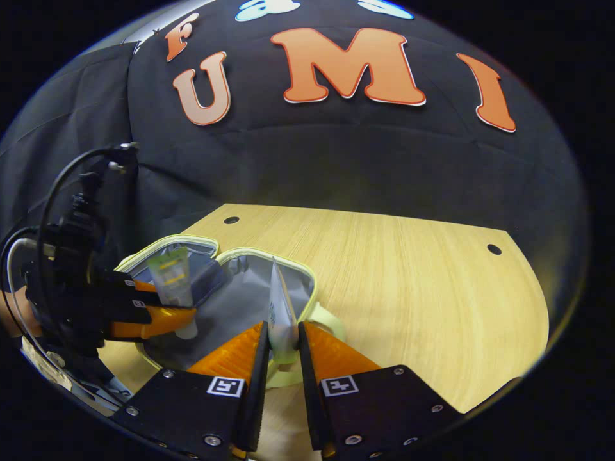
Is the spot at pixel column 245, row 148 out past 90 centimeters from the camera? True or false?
false
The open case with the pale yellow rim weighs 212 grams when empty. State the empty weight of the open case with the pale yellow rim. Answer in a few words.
212 grams
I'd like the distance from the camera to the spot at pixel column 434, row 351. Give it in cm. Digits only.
22.7
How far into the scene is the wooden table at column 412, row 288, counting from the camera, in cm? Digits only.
35.8
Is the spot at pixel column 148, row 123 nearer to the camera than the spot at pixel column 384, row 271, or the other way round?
spot at pixel column 384, row 271
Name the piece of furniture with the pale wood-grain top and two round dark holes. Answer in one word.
Table
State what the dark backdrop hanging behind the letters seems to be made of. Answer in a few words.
Black fabric
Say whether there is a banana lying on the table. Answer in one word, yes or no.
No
